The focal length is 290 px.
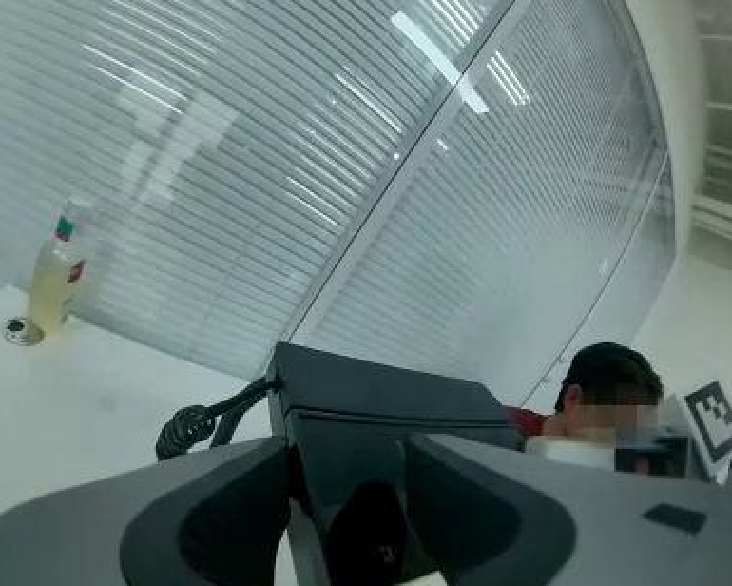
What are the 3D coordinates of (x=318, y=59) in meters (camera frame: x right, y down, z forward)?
(-0.072, -0.387, 0.397)

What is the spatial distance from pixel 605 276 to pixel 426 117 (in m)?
1.12

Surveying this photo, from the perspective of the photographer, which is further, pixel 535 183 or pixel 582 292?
pixel 582 292

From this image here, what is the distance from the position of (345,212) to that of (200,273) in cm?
28.7

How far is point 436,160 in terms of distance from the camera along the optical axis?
55.8 cm

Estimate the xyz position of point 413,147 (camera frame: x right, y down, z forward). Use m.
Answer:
(0.092, -0.274, 0.510)

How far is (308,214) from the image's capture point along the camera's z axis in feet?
1.65

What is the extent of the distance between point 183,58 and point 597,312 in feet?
5.44

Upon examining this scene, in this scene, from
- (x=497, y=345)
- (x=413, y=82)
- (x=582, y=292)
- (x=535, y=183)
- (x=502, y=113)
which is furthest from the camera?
(x=582, y=292)

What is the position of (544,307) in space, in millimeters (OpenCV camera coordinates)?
(629, 48, 934)

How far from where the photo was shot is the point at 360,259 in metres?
0.58

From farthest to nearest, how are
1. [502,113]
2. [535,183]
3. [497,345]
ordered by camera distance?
[497,345], [535,183], [502,113]

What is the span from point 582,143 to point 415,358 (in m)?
0.83

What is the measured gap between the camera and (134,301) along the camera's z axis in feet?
1.38

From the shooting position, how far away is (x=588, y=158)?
753 millimetres

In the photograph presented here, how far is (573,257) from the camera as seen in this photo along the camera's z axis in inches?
35.43

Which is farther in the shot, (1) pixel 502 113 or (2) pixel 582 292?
(2) pixel 582 292

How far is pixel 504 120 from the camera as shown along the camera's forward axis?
22.98 inches

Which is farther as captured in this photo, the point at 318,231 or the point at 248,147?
the point at 318,231

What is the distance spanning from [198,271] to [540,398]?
141.4 centimetres

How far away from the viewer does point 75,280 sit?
29.7cm

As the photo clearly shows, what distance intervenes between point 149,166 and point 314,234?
1.001 ft

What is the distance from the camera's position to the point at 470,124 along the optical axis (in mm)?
555
